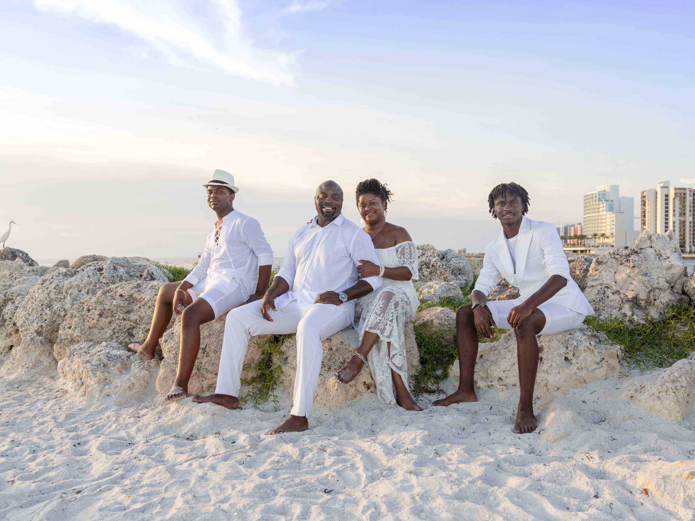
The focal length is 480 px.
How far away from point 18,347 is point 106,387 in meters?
2.75

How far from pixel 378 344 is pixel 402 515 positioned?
1.96 meters

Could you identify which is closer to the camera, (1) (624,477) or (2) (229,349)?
(1) (624,477)

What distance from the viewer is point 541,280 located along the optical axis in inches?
179

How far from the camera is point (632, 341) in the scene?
4.97m

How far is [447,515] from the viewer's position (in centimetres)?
270

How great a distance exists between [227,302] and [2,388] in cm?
343

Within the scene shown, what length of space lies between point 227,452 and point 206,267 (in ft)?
8.14

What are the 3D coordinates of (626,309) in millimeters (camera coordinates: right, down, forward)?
(3136, 554, 5351)

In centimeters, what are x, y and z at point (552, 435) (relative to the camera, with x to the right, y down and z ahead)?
(155, 132, 361)

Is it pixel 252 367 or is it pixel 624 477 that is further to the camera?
pixel 252 367

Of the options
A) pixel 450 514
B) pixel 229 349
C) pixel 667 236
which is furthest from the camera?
pixel 667 236

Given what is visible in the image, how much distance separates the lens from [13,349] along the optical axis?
23.3 feet

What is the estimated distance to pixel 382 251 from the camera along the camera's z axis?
5.05 meters

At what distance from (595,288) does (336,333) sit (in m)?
3.18

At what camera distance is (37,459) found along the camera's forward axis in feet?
12.3

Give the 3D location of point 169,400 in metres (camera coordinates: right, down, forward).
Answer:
(-1.60, 1.27, 4.42)

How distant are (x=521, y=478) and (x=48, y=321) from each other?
21.4 ft

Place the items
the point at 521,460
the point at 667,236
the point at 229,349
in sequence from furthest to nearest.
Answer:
the point at 667,236 > the point at 229,349 > the point at 521,460

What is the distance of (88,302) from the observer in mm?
6362

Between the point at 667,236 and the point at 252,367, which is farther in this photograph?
the point at 667,236

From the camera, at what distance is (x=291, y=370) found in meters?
4.85

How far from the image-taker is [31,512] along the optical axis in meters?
2.96
